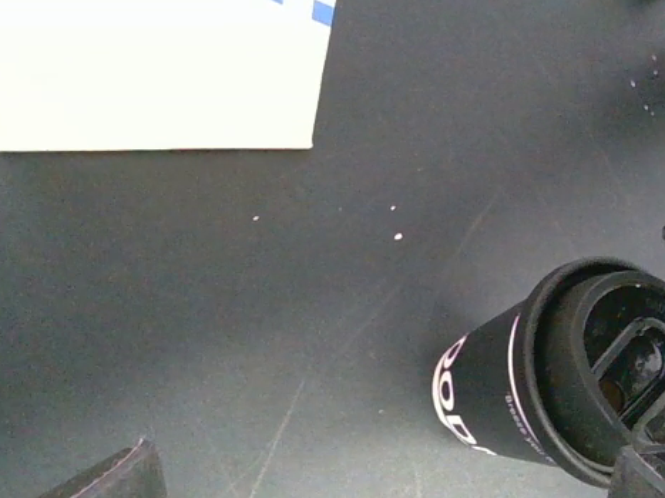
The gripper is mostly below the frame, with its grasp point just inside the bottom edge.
how far sideways is the blue-checked paper bag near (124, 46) from the tool tip
(Unit: m)
Answer: Left: 0.106 m.
fingertips to the blue-checked paper bag, forward component along the gripper's pointing direction only? (Unit: m)
Answer: About 0.165 m.
